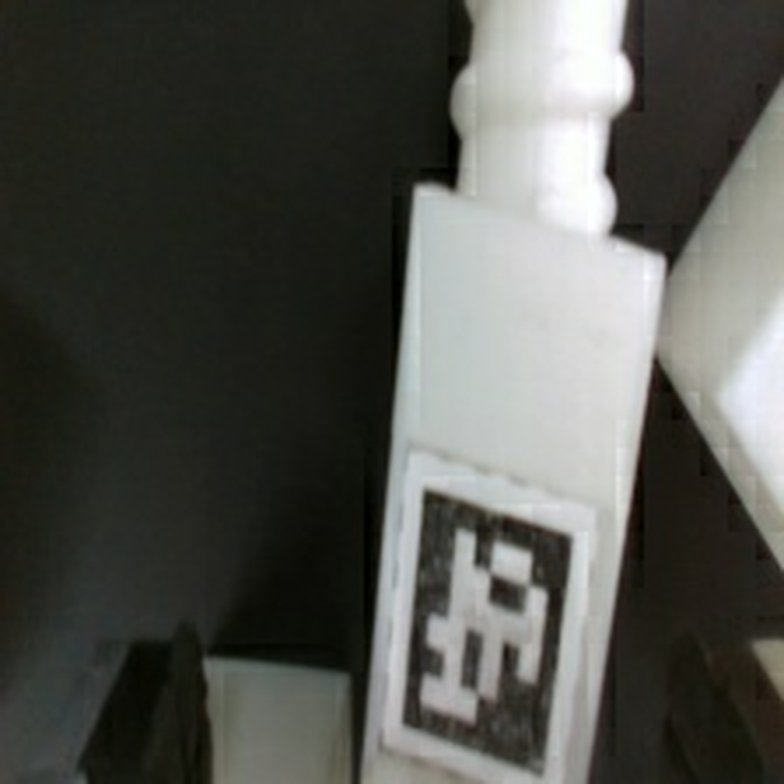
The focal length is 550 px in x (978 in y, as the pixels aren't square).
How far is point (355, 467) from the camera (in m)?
0.10
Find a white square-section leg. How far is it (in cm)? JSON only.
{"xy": [509, 421], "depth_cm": 7.0}
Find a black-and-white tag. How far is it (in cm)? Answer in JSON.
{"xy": [484, 614], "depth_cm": 7.4}
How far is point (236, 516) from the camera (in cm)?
10.9
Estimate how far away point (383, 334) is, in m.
0.10
